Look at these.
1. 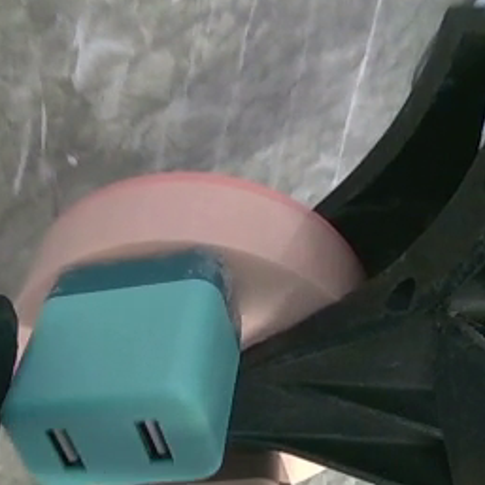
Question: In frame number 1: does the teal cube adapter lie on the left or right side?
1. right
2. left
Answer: 2.

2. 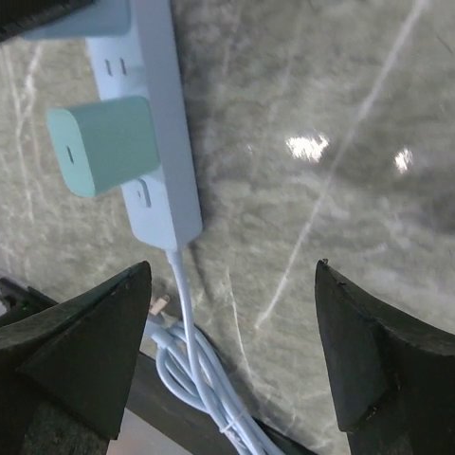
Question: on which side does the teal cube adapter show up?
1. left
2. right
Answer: 1.

